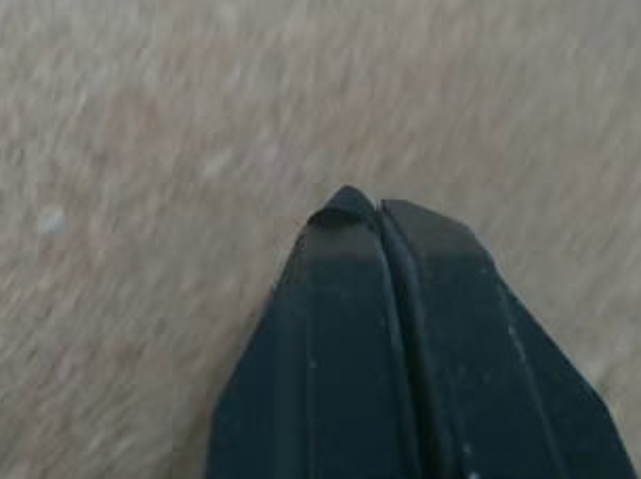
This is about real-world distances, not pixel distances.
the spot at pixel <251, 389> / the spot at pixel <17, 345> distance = 0.044 m
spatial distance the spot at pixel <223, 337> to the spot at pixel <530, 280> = 0.045 m
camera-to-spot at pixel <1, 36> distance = 0.133 m
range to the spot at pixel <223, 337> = 0.109 m
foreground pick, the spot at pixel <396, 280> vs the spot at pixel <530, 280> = the spot at pixel <396, 280>
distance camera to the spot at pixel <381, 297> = 0.075 m
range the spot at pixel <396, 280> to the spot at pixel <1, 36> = 0.089 m
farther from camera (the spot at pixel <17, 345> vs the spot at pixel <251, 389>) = the spot at pixel <17, 345>
